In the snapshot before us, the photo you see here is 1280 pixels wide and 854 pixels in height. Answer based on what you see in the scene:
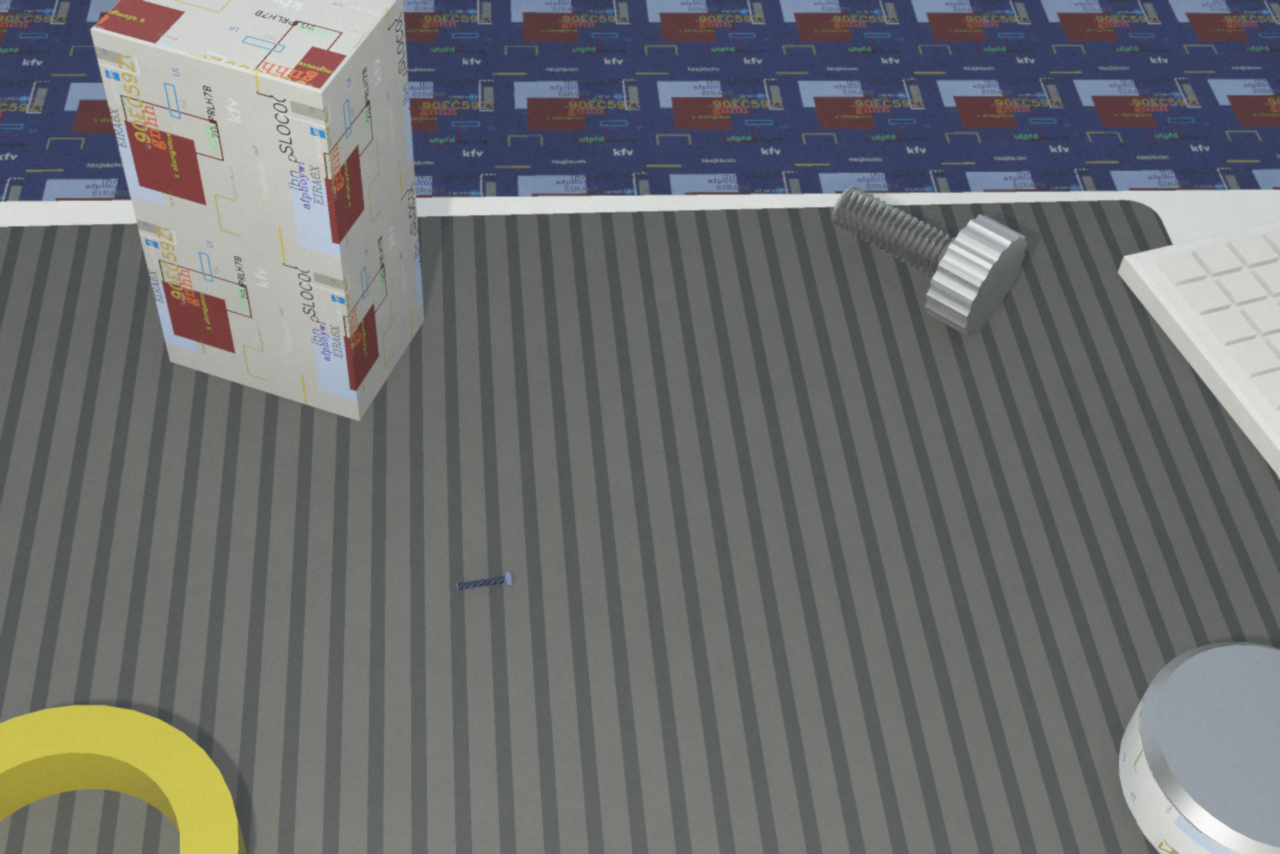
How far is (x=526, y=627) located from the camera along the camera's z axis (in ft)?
1.942

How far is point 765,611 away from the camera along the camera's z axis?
60.2 cm

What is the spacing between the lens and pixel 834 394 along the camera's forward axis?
676mm

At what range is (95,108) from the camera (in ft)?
6.353

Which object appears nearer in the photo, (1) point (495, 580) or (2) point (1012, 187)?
(1) point (495, 580)

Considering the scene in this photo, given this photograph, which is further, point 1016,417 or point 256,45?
point 1016,417

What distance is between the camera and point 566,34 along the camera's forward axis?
2.083m

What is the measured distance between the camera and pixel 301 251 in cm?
58.9

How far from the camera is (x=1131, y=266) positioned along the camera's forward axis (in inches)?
28.36

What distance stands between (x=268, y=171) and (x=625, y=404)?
0.178 m

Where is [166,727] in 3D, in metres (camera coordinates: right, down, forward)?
(-0.155, 0.098, 0.530)

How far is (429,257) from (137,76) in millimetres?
187

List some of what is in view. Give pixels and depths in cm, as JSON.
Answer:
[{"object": "box", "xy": [272, 186], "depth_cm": 56.9}]

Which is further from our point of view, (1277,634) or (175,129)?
(1277,634)

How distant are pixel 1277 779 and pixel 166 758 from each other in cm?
36.0

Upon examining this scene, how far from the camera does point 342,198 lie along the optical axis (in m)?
0.570

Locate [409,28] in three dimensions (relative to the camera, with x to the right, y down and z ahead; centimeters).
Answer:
(-29.4, -50.9, 207.4)

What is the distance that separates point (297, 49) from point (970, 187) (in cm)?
148.3
